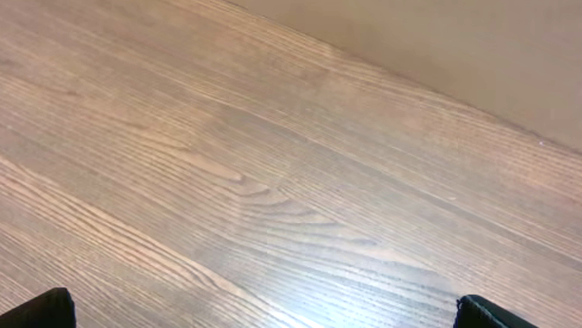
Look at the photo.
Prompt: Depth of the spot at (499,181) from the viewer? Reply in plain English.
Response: Looking through the camera, the spot at (499,181) is about 53.5 cm away.

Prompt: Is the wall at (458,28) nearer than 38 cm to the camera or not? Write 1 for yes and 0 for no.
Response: 0

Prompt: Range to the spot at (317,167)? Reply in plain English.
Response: The depth of the spot at (317,167) is 51.4 cm.

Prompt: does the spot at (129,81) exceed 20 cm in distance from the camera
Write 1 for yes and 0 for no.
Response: 1

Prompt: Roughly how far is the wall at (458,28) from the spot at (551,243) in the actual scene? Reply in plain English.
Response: The wall at (458,28) and the spot at (551,243) are 29.7 cm apart.

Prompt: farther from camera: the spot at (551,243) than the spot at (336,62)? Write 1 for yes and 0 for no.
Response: 0

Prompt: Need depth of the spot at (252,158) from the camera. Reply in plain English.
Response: The spot at (252,158) sits 50.9 cm from the camera.

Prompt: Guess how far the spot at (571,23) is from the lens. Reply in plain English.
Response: The camera is separated from the spot at (571,23) by 42.3 cm.

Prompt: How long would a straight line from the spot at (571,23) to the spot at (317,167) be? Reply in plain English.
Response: The spot at (571,23) and the spot at (317,167) are 31.4 cm apart.

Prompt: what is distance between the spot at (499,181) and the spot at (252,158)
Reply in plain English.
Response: The direct distance between the spot at (499,181) and the spot at (252,158) works out to 33.3 cm.

